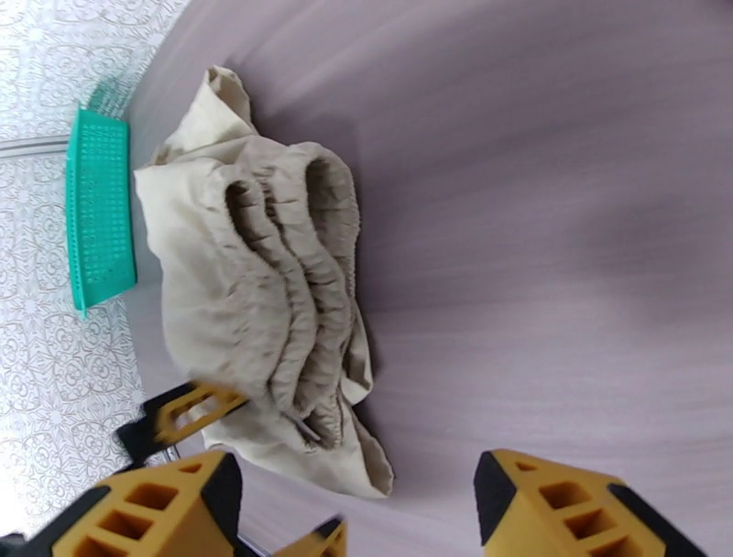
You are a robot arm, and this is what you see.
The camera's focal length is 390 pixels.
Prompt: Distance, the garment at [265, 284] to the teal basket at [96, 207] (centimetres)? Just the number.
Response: 45.5

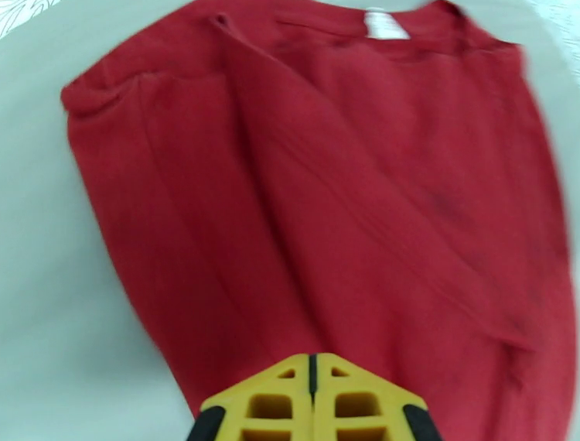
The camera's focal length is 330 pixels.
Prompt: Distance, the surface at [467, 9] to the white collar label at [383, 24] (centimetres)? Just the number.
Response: 14.9

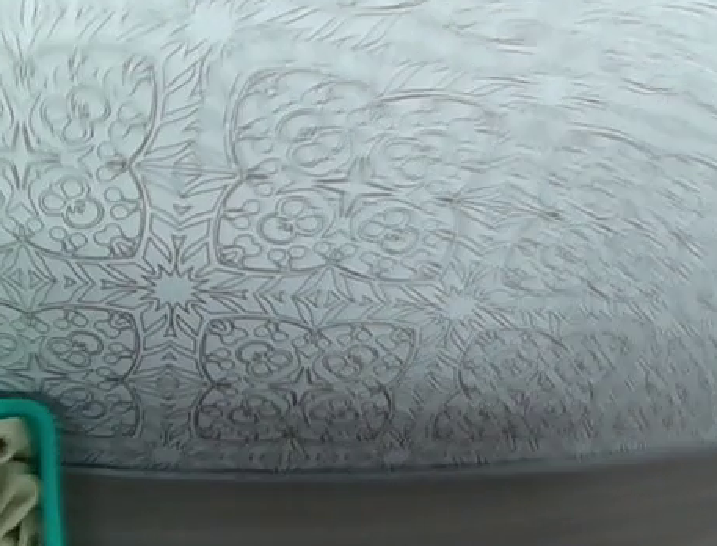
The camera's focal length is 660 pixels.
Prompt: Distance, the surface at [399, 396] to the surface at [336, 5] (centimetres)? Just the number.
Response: 36.5

